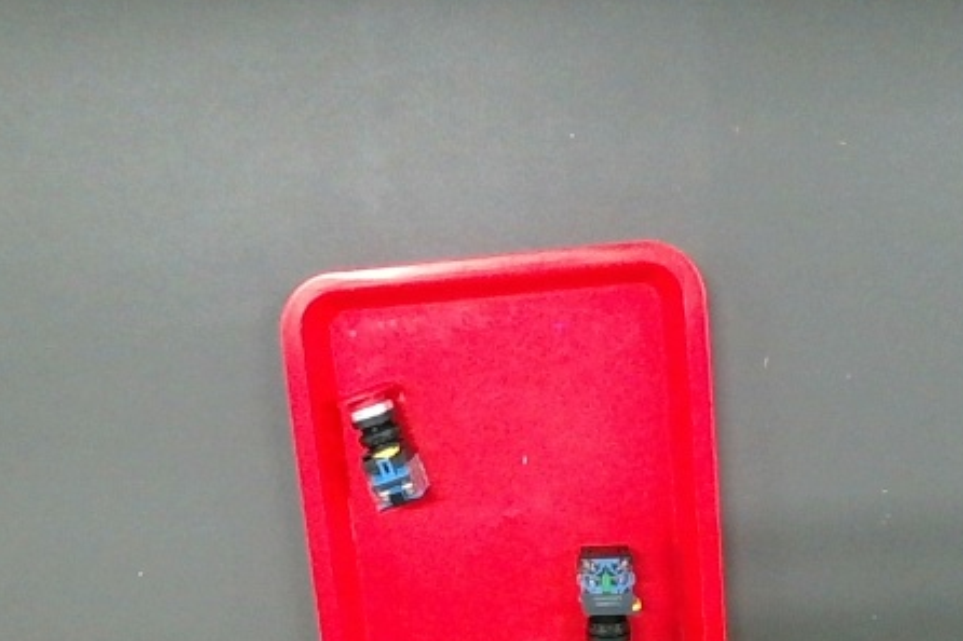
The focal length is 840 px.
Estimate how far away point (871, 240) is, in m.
0.53
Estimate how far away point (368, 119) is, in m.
0.53
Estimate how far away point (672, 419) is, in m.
0.55
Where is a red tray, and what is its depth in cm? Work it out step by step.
Pixel: (547, 383)
Endpoints: (306, 531), (715, 491)
Size in the image = √((715 − 306)² + (531 − 491)²) = 411 px
Physical size ≈ 26.6 cm
Depth = focal length × physical size / size in the image = 840 × 26.6 / 411 = 54.4 cm
